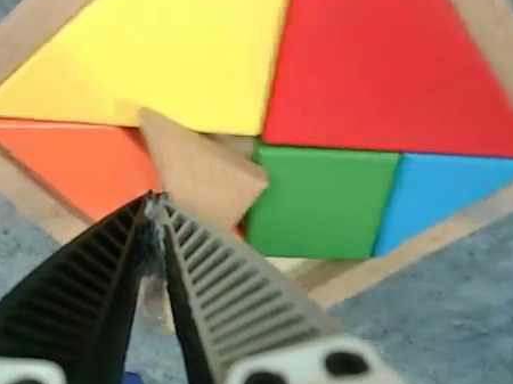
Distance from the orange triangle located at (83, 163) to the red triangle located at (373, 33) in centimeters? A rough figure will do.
Roughly 8 centimetres.

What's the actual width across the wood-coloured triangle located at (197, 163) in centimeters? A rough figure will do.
Best guess: 2 centimetres.

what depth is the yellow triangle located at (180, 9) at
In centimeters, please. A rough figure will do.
11 centimetres or so.

